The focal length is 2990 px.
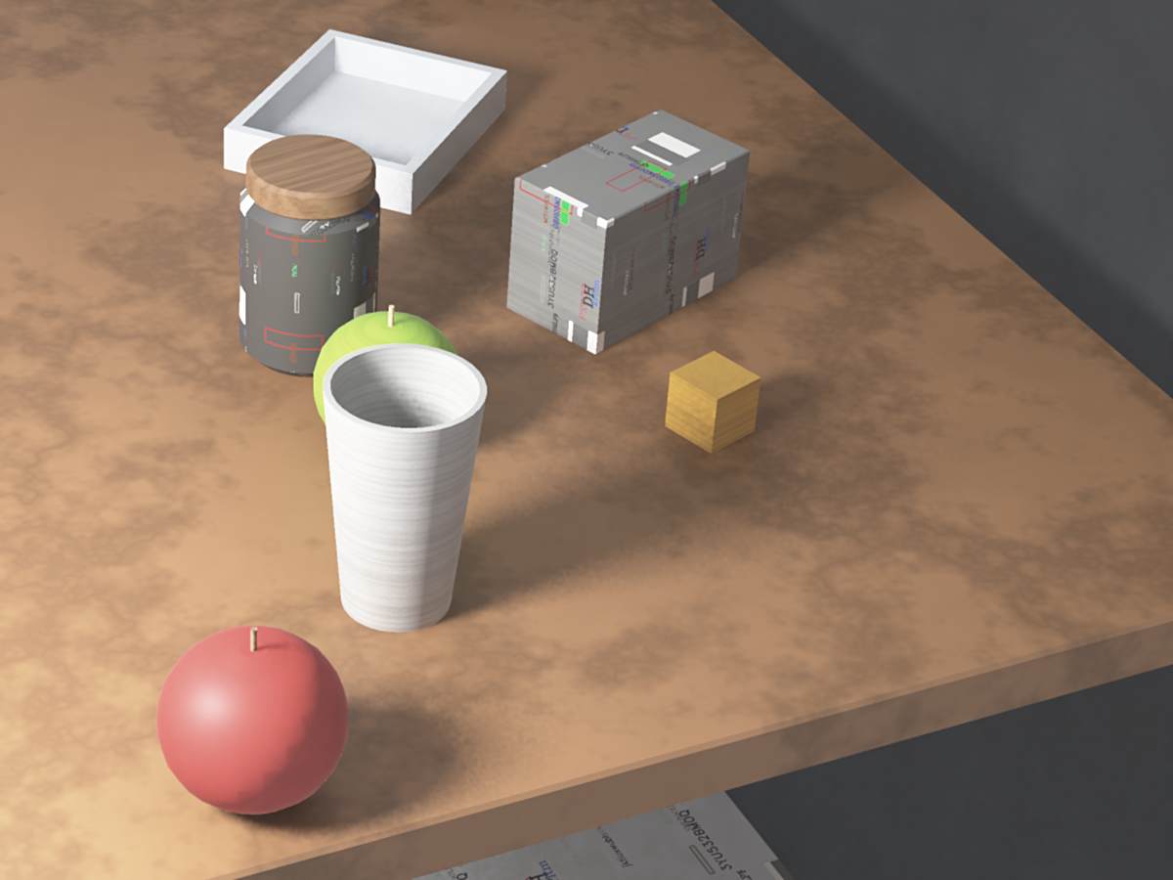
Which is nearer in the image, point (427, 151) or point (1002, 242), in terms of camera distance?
point (427, 151)

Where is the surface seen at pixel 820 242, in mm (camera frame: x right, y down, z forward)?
(125, -105, 1595)

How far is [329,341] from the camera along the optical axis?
1.379 m

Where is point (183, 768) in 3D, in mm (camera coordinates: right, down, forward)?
(-155, 126, 1154)

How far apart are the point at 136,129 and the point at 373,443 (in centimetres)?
48.4

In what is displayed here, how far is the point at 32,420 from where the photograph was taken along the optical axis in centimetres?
140.2

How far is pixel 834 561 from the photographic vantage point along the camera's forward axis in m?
1.352

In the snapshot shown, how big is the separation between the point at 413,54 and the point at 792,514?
44.4 centimetres

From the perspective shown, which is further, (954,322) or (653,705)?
(954,322)

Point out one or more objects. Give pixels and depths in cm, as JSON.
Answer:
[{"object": "tray", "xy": [377, 110], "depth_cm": 167.8}, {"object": "block", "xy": [712, 402], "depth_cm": 140.5}]

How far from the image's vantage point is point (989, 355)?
151.0cm

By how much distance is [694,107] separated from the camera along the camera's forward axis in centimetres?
171.5

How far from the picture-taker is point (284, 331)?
1430 millimetres

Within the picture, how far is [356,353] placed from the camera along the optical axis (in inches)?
49.79

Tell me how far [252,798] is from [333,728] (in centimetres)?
4.1

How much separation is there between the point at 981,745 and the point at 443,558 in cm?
69.7

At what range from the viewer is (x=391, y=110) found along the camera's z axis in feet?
5.507

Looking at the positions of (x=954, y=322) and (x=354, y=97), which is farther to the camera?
(x=354, y=97)
